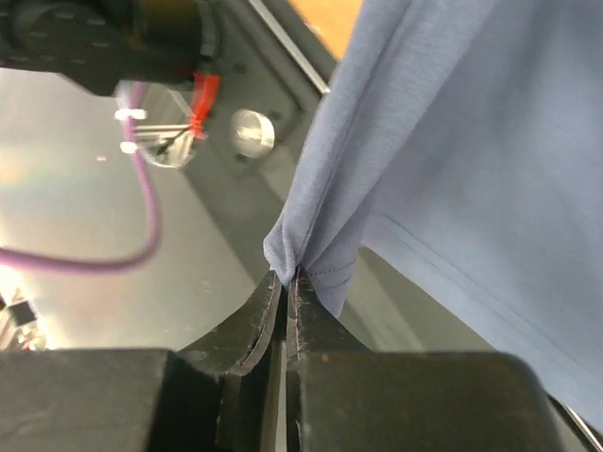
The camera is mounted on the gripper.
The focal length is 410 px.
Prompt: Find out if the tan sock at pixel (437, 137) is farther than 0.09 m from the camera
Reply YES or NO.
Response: I can't see the tan sock here.

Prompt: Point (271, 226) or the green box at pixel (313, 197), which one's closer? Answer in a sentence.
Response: I'd need a view that shows the green box, and this one doesn't.

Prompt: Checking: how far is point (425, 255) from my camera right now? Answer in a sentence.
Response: I'd estimate 0.210 m.

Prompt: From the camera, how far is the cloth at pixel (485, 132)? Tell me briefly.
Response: 0.178 m.

